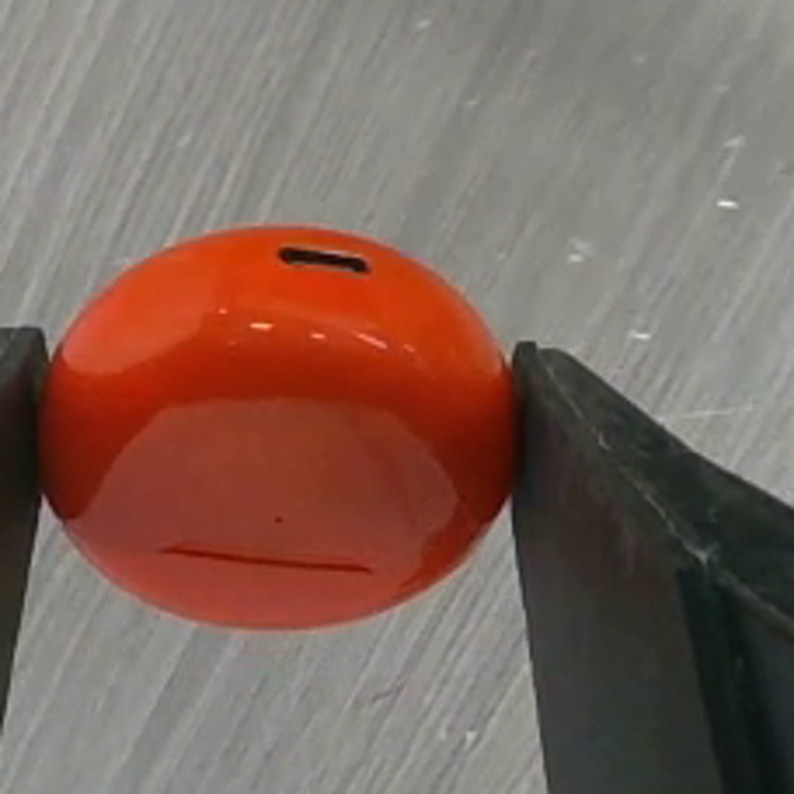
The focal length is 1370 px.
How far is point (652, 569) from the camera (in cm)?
9.0
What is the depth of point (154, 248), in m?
0.34
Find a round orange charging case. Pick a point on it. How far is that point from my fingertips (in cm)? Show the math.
Where the fingertips would meet: at (269, 364), depth ≈ 14.9 cm
Round orange charging case: at (276, 409), depth ≈ 12.7 cm
Forward = object depth − fingertip depth = 12.7 − 14.9 = -2.2 cm
Right of the fingertips ≈ 0.1 cm
Down from the fingertips ≈ 0.2 cm
Distance = √(forward² + right² + down²) = √((-2.2)² + 0.1² + 0.2²) = 2.2 cm
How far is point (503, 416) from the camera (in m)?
0.13
